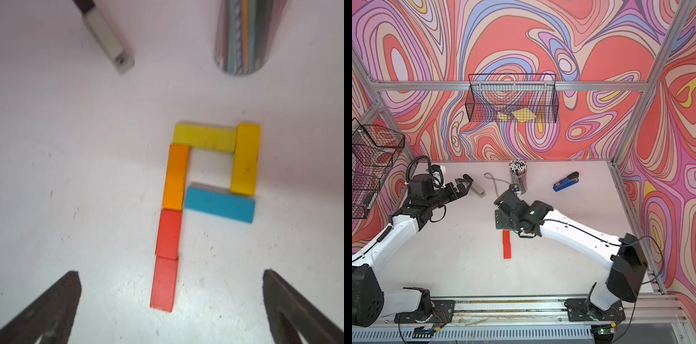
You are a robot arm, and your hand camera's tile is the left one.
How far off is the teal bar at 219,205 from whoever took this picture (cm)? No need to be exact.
26 cm.

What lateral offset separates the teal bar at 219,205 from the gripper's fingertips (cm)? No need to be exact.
Right 6 cm.

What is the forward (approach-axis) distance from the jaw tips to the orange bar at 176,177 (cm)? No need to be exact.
18 cm.

